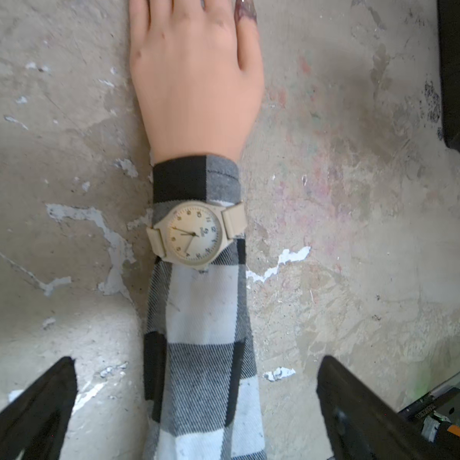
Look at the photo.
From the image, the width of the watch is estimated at 1.7 inches.
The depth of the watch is 5.2 inches.
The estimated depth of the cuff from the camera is 5.4 inches.
